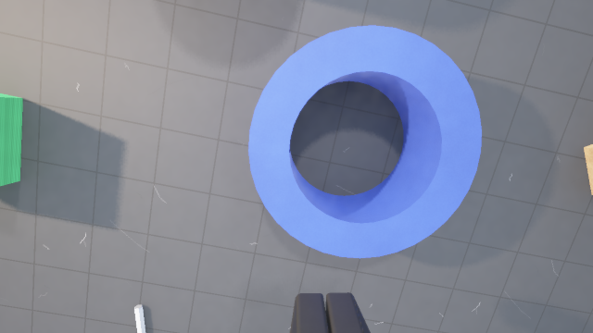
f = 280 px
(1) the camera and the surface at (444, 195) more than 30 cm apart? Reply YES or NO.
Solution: NO
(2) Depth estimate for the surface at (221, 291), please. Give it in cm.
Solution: about 21 cm
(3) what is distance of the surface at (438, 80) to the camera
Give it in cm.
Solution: about 14 cm
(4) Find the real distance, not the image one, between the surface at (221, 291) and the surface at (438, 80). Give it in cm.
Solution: about 19 cm
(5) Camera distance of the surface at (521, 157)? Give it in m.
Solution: about 0.19 m
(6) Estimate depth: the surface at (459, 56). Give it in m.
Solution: about 0.18 m
